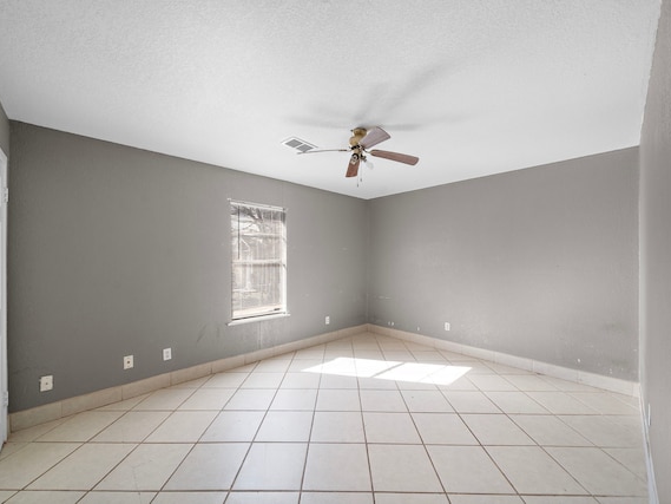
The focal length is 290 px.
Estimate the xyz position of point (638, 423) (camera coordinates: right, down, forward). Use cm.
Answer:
(249, 141, 237)

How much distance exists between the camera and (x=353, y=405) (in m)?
2.70

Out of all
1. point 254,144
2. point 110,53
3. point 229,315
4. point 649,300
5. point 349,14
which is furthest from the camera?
point 229,315

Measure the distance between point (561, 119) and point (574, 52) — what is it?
923 mm

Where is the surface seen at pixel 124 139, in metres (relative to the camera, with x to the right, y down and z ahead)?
(-2.00, -1.06, 2.78)

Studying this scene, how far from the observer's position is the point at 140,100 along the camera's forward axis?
2119mm

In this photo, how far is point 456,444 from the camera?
213 centimetres

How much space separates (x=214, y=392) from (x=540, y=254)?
13.0ft

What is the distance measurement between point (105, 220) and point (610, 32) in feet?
12.8

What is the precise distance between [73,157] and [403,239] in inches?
165

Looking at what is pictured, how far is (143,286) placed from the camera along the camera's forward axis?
2991 millimetres

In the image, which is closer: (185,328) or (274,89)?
(274,89)

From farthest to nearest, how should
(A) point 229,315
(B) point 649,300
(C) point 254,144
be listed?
(A) point 229,315
(C) point 254,144
(B) point 649,300

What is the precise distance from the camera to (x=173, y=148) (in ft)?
9.86

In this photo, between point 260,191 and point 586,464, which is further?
point 260,191

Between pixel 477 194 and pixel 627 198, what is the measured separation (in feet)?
4.94

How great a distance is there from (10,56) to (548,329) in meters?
5.07

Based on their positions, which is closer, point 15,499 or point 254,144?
point 15,499

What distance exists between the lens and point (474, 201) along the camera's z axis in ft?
13.2

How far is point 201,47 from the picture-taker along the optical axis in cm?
160

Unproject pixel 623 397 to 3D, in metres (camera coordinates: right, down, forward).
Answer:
(2.83, 1.43, 2.83)

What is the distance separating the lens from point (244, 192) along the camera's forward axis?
3816mm

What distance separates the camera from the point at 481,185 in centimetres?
396
